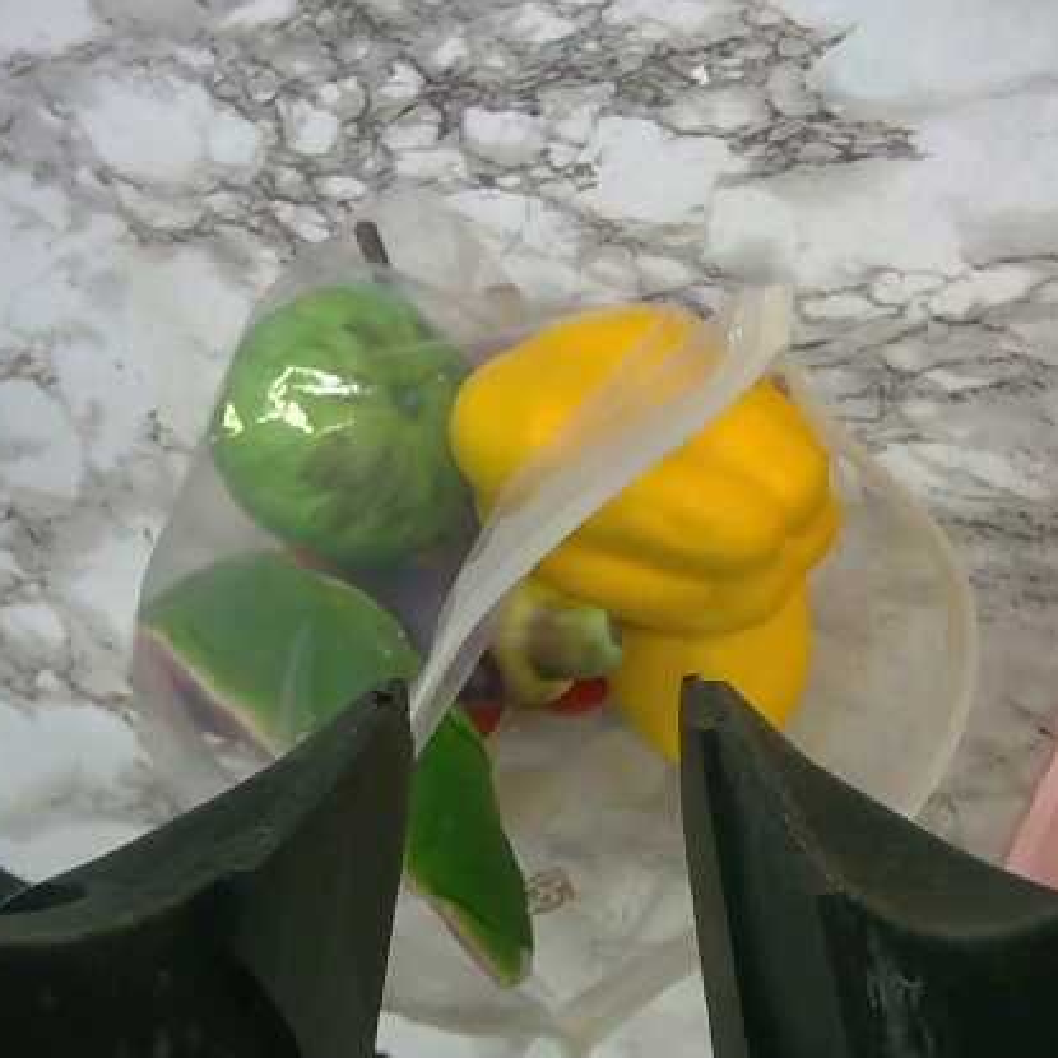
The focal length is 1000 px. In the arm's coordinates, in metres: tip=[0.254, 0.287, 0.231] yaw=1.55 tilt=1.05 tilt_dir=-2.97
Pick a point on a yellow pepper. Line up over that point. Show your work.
Yellow pepper: pixel (702, 544)
Going straight down, the gripper lands at: (778, 718)
Gap right in the picture: about 0.004 m
Gap up in the picture: about 0.040 m
Picture right, in the arm's axes = (cos(yaw), sin(yaw)) = (cos(1.55), sin(1.55)) = (0.021, 1.000)
Picture up, in the arm's axes = (-sin(yaw), cos(yaw)) = (-1.000, 0.021)
Move = gap right * picture right + gap up * picture up = 0.004 * (0.021, 1.000) + 0.040 * (-1.000, 0.021) = (-0.040, 0.005) m
New position = tip + move = (0.254, 0.287) + (-0.040, 0.005) = (0.214, 0.292) m
Distance to move = sqrt((-0.040)^2 + 0.005^2) = 0.040 m
Lined up to begin with (within 0.02 m)? 0.040 >= 0.02, so no
